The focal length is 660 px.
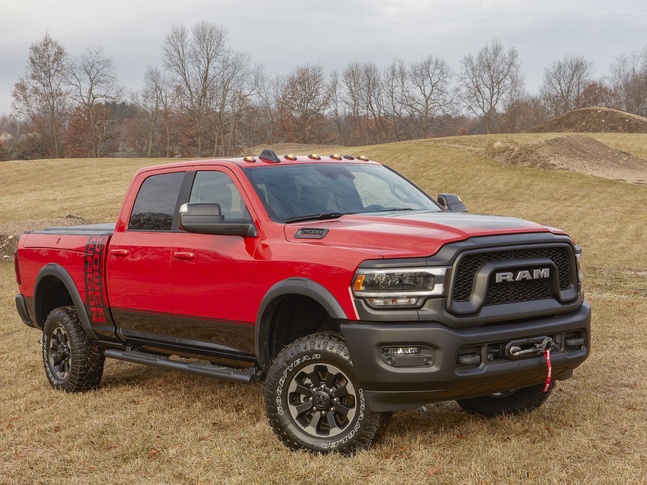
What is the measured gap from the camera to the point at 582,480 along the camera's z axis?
12.6ft

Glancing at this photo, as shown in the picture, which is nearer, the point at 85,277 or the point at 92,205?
the point at 85,277

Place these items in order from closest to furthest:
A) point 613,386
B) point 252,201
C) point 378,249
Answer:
point 378,249, point 252,201, point 613,386

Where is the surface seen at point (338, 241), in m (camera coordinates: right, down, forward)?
(0.10, -0.01, 4.20)

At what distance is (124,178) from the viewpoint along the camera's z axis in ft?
125

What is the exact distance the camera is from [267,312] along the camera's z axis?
177 inches

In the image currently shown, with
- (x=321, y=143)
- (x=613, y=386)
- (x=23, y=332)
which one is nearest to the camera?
(x=613, y=386)

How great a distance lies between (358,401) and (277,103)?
6540 cm

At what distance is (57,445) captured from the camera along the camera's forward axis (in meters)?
4.76

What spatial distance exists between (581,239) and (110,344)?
15.7 meters

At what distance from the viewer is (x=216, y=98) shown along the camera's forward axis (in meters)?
61.4

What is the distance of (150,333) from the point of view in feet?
18.2

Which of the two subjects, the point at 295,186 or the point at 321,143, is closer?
the point at 295,186

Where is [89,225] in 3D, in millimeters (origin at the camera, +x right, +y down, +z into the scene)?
(-2462, -177, 6903)

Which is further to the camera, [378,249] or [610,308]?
[610,308]

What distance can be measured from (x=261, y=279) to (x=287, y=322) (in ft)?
1.37

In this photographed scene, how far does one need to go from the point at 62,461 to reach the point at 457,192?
80.8 feet

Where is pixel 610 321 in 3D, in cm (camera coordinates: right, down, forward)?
(373, 103, 854)

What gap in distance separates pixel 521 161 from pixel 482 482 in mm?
30887

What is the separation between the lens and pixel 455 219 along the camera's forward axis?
4.50m

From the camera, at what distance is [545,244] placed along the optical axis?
4.21 meters

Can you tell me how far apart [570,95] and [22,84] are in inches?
2409

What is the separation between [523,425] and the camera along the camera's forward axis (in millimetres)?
4830
